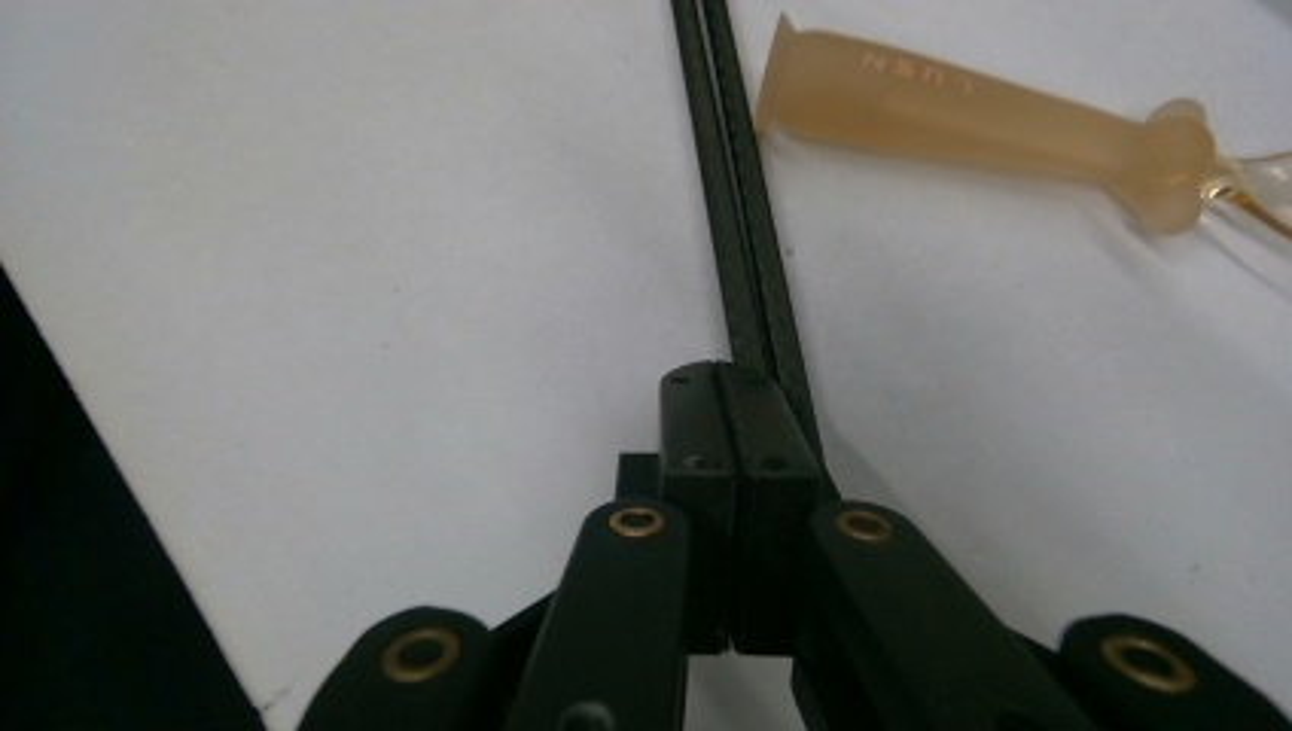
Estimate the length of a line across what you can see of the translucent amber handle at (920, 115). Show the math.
Physical size ≈ 7.6 cm
Opposite edges: (762, 83), (1207, 173)
Apparent size = √((1207 − 762)² + (173 − 83)²) = 454 px
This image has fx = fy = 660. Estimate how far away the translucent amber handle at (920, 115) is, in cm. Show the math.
Depth = focal length × physical size ÷ apparent size = 660 × 7.6 ÷ 454 = 11.0 cm
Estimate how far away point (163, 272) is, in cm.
13.4
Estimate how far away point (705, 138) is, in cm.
12.9
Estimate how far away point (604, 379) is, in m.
0.120
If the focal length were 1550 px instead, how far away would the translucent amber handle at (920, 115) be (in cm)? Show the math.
Depth = focal length × physical size ÷ apparent size = 1550 × 7.6 ÷ 454 = 25.9 cm
